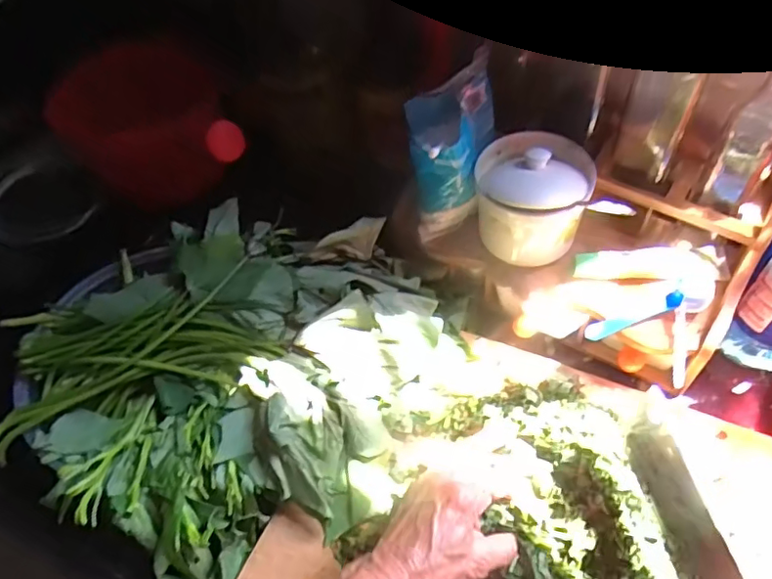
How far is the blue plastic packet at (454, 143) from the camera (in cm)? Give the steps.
Endpoints: (486, 43), (422, 242)
True size ≈ 18.5 cm
Apparent size = √((486 - 422)² + (242 - 43)²) = 209 px
Focal length ≈ 560 px
Depth = focal length · true size / apparent size = 560 · 18.5 / 209 = 49.6 cm
